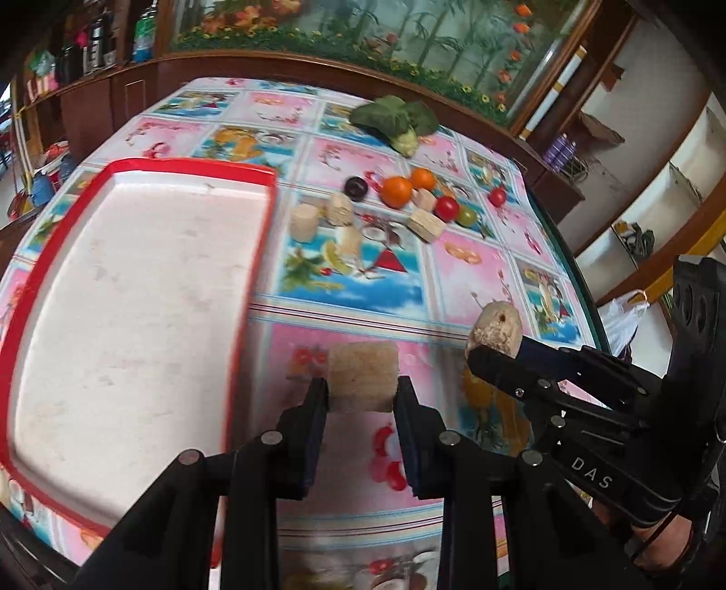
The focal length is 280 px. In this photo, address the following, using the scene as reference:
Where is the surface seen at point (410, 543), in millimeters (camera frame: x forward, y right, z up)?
(130, 33, -146)

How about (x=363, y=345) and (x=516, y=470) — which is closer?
(x=516, y=470)

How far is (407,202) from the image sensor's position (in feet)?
0.91

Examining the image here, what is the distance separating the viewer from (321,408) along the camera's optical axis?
0.11 meters

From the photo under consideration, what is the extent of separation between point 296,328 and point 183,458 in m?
0.13

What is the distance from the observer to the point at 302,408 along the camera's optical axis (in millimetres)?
99

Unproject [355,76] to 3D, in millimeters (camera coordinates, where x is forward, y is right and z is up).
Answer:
(846, -16, 976)

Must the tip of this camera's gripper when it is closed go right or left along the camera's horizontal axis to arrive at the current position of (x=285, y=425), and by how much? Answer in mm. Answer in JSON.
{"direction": "left", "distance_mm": 26}

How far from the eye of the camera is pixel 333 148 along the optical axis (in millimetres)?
326

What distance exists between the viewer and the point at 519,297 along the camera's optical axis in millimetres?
293

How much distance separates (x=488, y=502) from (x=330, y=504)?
0.379ft

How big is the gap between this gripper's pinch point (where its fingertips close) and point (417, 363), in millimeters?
84

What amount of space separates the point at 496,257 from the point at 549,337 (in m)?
0.12

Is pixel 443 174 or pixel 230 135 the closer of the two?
pixel 230 135

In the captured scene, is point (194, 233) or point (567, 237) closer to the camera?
point (194, 233)

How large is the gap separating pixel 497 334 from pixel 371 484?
11.8 centimetres

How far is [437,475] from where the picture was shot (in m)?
0.07

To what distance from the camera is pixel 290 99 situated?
0.37 meters

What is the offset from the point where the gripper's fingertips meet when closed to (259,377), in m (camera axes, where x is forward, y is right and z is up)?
(0.031, -0.061, -0.005)

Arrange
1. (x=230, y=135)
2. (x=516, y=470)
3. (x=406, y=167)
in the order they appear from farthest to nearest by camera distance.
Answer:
(x=406, y=167)
(x=230, y=135)
(x=516, y=470)

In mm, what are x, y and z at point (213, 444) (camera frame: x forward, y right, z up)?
(130, -83, -75)

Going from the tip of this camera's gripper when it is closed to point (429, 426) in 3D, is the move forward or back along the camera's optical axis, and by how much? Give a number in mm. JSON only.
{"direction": "back", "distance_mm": 43}

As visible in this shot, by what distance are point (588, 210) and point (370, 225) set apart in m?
1.66

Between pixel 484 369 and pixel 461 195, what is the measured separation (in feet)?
1.04

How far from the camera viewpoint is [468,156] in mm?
458

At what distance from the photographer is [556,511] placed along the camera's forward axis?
0.04 m

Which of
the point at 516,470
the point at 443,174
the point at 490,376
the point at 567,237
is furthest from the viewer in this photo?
the point at 567,237
